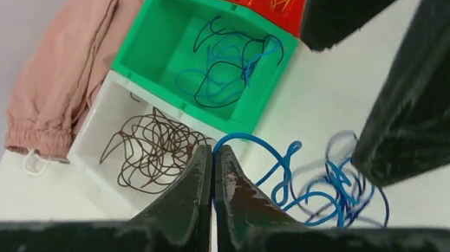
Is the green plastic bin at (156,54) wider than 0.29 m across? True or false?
False

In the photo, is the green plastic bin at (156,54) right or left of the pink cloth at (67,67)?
Right

